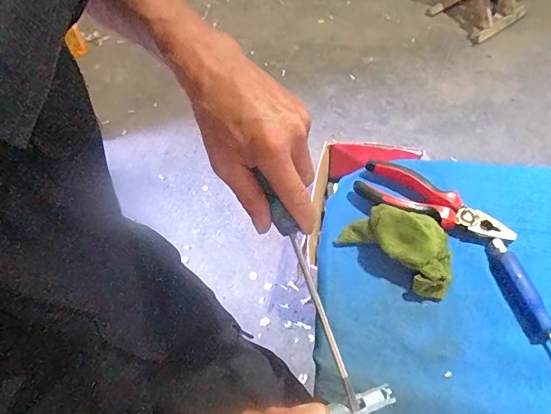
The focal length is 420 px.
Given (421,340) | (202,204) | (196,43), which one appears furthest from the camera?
(202,204)

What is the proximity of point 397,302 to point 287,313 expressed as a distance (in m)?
0.683

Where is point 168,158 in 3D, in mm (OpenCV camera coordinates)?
(-345, -155, 1351)

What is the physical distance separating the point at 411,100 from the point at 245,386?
52.54 inches

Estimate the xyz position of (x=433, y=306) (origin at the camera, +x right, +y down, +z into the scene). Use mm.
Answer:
(145, 91, 387)

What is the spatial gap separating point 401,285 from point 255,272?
0.734 m

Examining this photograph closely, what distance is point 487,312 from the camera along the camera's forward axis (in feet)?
1.246

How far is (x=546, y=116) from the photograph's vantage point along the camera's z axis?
1.343 meters

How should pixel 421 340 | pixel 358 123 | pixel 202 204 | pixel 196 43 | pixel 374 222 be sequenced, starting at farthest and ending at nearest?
pixel 358 123
pixel 202 204
pixel 374 222
pixel 421 340
pixel 196 43

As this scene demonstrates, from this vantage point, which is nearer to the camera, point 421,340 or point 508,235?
point 421,340

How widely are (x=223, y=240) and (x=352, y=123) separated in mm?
594

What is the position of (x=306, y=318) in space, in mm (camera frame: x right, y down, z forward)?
(75, 277, 1040)

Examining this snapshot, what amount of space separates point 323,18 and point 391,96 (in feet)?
1.674

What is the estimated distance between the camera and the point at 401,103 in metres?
1.451

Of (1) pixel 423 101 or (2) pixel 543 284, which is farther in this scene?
(1) pixel 423 101

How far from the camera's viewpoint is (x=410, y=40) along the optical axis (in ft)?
5.396

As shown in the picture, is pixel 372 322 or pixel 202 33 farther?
pixel 372 322

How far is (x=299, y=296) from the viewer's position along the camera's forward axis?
3.532 feet

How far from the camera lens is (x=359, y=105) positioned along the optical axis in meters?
1.433

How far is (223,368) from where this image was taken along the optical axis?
1.357 ft

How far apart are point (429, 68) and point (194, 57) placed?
1.466m

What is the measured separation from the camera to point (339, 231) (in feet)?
1.422

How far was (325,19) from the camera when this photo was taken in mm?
1721
